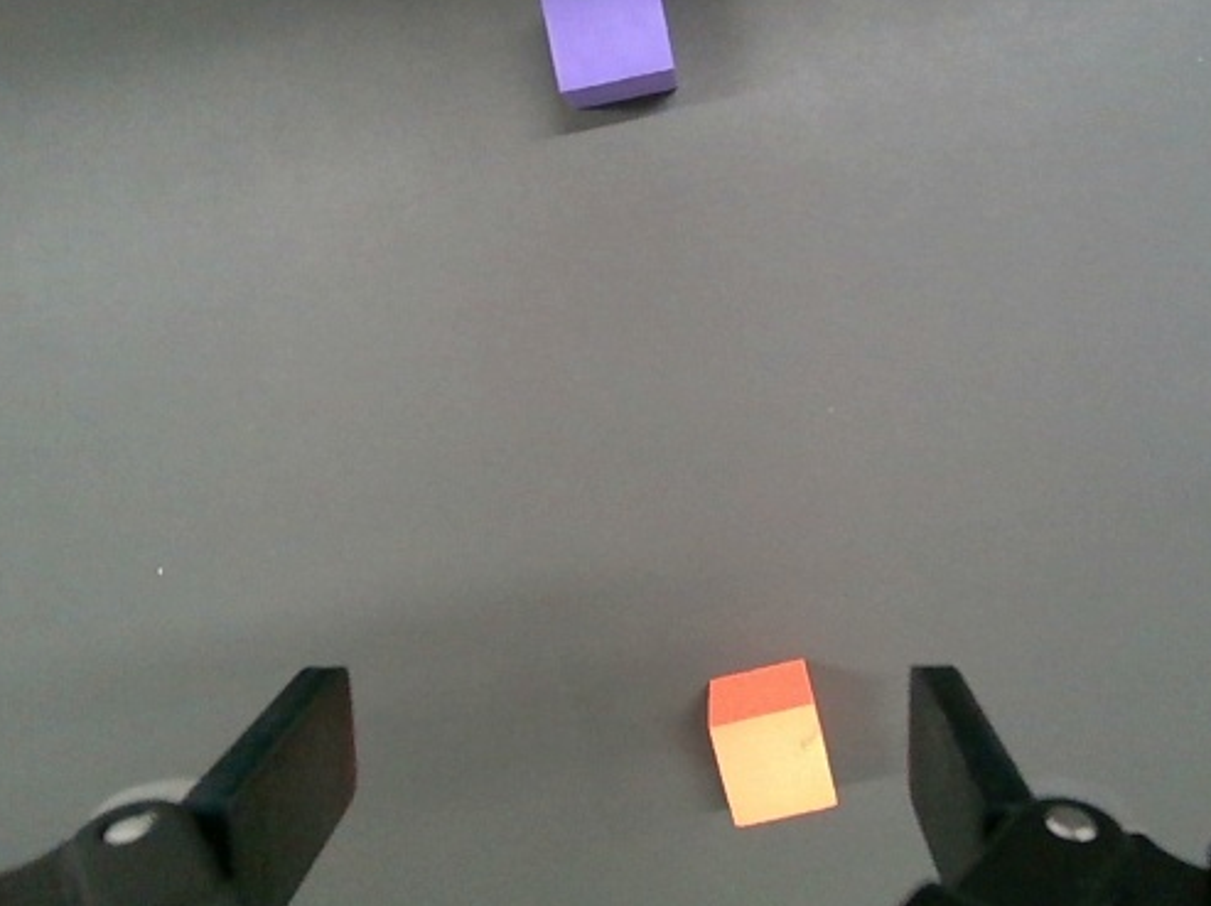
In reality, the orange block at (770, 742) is 6.5 cm wide.
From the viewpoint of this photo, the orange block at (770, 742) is 54.2 cm away.
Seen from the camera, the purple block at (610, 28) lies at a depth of 50.0 cm.
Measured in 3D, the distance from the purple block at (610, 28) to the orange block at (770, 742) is 40.6 cm.
